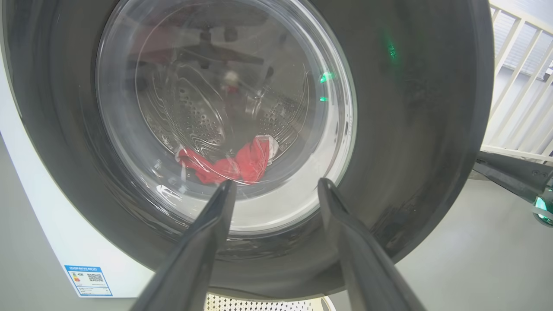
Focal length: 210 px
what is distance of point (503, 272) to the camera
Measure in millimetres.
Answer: 686 mm from the camera.
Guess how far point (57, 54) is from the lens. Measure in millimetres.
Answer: Approximately 213 mm.
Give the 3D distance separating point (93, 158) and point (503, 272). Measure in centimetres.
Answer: Estimated: 120.1 cm.
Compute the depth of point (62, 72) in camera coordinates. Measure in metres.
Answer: 0.225 m, roughly.
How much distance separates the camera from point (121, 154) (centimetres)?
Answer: Maybe 30.3 cm.
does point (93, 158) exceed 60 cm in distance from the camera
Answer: Nope.
